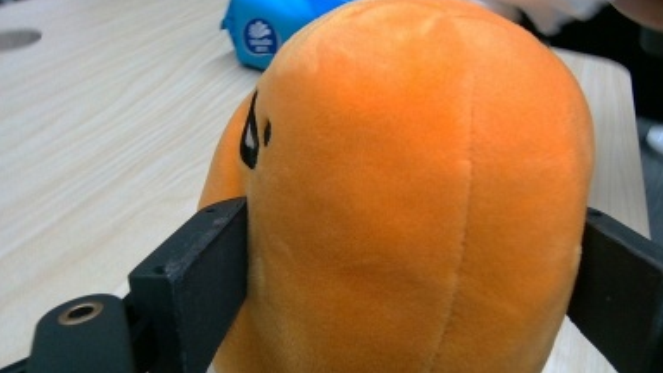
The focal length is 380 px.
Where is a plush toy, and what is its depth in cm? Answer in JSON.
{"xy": [404, 152], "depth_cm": 6.2}
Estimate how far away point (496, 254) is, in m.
0.065
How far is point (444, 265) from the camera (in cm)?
6.5
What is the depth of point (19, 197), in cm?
20.1
